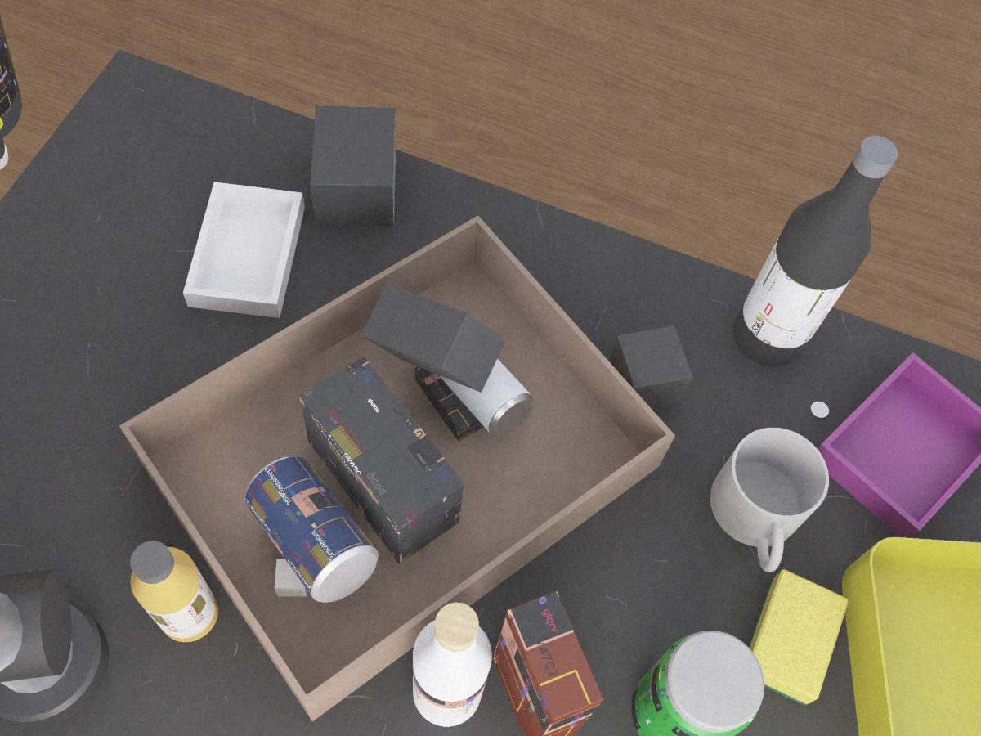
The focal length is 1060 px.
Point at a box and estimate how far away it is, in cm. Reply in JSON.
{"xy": [382, 459], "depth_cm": 91.5}
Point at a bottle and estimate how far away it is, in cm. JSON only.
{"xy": [450, 666], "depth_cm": 76.4}
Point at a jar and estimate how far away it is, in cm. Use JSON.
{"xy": [700, 688], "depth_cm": 80.0}
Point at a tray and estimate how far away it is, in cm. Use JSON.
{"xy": [907, 446], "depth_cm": 106.3}
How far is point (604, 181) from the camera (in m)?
2.297
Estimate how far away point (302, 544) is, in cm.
88.7
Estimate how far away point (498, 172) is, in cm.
229.0
